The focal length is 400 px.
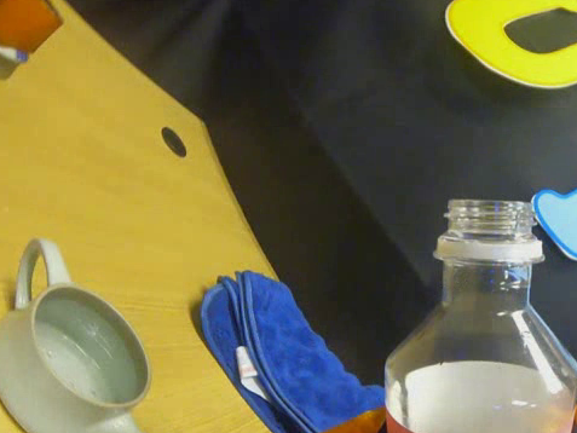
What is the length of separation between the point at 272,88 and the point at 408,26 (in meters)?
0.26

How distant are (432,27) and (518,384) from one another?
654 millimetres

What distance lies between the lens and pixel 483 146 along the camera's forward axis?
0.48 meters

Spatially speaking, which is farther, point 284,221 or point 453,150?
point 284,221

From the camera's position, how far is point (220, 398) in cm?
27.8

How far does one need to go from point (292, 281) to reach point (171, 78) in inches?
20.75

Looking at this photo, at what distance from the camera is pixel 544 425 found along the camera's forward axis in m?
0.07

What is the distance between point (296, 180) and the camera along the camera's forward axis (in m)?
0.58

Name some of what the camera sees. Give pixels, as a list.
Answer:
- water bottle (479,403)

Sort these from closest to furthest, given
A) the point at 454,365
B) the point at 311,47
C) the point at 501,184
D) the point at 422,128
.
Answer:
the point at 454,365, the point at 501,184, the point at 422,128, the point at 311,47

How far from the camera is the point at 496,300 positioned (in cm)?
8.9

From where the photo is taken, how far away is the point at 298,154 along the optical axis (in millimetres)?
584

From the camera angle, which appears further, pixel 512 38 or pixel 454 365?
pixel 512 38

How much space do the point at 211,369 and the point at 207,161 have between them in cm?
43.9

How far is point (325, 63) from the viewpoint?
1.988 ft

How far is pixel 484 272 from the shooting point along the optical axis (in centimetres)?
9.1

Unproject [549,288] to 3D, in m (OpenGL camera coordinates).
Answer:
(0.318, -0.103, -0.393)

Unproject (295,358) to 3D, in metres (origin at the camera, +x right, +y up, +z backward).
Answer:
(-0.003, -0.155, -0.366)
